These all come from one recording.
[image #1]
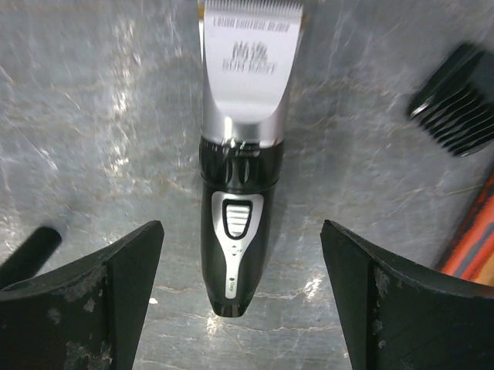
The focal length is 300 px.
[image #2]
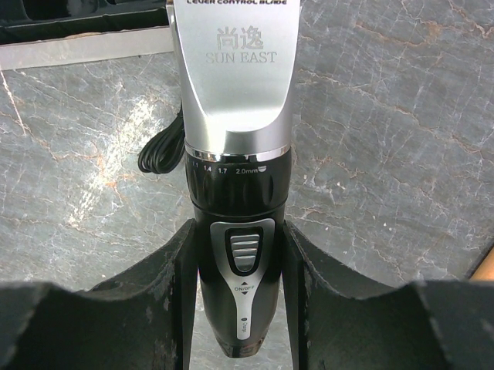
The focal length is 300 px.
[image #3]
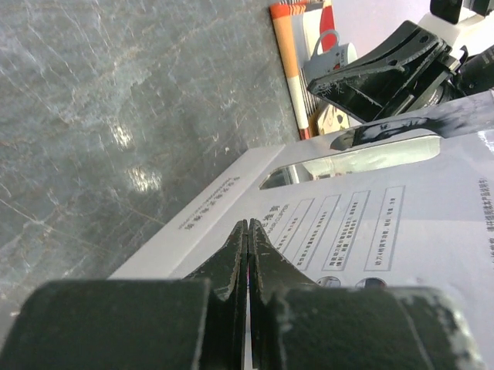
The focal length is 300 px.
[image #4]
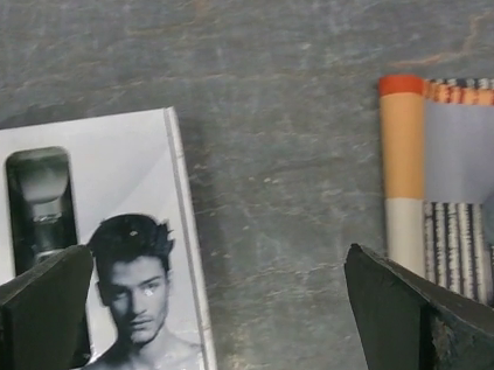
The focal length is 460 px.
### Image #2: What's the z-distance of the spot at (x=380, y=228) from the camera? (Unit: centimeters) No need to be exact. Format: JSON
{"result_cm": 28}

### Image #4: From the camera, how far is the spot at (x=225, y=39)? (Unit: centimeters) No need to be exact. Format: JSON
{"result_cm": 41}

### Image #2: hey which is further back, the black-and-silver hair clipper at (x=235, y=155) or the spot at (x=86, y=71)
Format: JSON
{"result": "spot at (x=86, y=71)"}

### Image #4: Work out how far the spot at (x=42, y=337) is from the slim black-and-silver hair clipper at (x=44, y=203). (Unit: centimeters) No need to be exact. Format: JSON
{"result_cm": 22}

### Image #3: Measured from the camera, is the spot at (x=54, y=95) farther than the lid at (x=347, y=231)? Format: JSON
{"result": true}

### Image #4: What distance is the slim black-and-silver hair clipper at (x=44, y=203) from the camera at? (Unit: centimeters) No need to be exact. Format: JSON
{"result_cm": 30}

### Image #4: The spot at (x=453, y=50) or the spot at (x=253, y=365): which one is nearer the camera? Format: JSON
{"result": "spot at (x=253, y=365)"}

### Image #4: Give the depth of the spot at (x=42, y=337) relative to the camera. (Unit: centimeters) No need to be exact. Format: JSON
{"result_cm": 11}

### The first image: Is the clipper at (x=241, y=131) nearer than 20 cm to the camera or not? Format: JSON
{"result": true}

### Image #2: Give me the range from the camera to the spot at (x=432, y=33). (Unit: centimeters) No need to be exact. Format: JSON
{"result_cm": 25}

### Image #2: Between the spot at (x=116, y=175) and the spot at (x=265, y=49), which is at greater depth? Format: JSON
{"result": "spot at (x=116, y=175)"}

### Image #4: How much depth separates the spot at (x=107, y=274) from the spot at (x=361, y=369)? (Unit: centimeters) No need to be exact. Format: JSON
{"result_cm": 7}

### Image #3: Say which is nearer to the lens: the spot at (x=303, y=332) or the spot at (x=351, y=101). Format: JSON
{"result": "spot at (x=303, y=332)"}

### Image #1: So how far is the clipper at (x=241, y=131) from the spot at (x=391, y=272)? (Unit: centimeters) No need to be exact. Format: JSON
{"result_cm": 8}

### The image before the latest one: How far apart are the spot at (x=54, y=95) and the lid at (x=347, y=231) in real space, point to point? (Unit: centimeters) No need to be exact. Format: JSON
{"result_cm": 22}

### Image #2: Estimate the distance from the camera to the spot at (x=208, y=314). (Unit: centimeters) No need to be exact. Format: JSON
{"result_cm": 10}

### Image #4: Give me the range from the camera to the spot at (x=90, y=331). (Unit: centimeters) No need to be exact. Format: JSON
{"result_cm": 29}

